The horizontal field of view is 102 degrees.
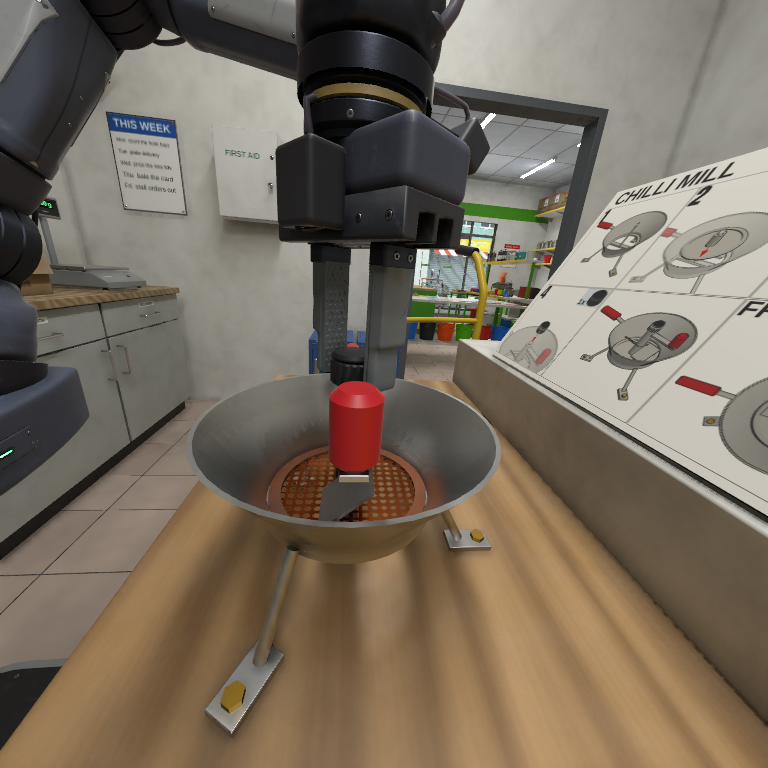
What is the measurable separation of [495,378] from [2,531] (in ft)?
5.371

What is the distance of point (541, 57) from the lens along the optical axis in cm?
188.3

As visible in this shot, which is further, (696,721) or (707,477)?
(707,477)

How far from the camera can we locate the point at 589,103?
1989mm

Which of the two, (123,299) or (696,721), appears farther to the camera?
(123,299)

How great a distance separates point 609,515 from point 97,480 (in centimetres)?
202.6

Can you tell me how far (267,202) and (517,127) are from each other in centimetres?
517.9

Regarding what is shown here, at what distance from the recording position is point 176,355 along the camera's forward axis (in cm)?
203.2

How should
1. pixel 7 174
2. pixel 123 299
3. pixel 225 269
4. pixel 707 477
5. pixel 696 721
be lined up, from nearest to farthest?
pixel 696 721 → pixel 707 477 → pixel 7 174 → pixel 123 299 → pixel 225 269

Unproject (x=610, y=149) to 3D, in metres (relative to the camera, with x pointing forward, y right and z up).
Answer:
(2.092, 1.545, 1.599)

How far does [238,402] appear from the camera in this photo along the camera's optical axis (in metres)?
0.245

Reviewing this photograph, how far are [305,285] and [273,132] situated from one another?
33.89 inches

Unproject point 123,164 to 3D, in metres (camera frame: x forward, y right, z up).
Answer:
(1.856, -1.576, 1.328)

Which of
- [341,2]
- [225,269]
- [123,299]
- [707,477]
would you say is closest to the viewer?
[341,2]

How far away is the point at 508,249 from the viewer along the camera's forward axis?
8289 mm

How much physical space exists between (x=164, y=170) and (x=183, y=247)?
43.3cm

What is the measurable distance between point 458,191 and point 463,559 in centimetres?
26.8

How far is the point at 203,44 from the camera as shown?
365 mm

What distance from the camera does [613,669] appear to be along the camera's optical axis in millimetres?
192

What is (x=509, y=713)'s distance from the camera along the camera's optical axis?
0.169m

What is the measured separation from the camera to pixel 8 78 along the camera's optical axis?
313 mm

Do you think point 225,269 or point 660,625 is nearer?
point 660,625

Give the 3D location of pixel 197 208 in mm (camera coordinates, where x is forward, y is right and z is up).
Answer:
(1977, -1202, 1131)
